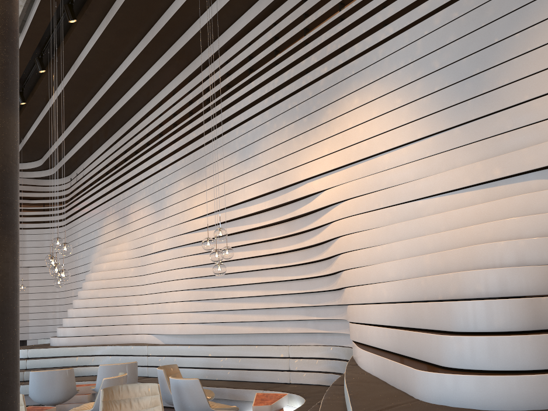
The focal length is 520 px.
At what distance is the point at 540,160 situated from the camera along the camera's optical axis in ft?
12.2

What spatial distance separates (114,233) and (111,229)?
201 millimetres

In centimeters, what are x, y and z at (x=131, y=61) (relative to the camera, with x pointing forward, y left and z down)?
(879, 236, -236)

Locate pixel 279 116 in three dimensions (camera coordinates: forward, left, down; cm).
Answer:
(641, -7, -107)

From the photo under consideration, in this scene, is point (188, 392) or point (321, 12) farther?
point (321, 12)

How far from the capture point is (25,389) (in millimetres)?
8306

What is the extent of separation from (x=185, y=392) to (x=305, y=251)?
2.24 meters

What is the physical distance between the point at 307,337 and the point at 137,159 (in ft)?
17.7

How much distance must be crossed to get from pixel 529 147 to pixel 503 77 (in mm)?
639

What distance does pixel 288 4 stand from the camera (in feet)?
21.6

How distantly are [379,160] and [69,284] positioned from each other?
1070 cm

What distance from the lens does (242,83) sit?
7240mm

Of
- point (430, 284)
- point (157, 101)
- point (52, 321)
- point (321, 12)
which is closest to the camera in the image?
point (430, 284)

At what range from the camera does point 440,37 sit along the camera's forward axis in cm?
460

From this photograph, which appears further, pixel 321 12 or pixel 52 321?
pixel 52 321

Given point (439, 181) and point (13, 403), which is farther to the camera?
point (439, 181)

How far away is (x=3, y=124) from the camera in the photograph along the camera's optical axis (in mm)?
2815

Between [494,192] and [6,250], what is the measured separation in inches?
134

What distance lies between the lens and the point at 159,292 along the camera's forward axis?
29.6ft

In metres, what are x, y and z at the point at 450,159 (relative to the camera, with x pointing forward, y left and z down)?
(4.40, -1.49, -0.39)

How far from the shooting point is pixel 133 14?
7.77 meters

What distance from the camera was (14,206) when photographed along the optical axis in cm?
281

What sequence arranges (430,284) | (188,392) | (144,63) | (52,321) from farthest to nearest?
(52,321) > (144,63) > (188,392) > (430,284)
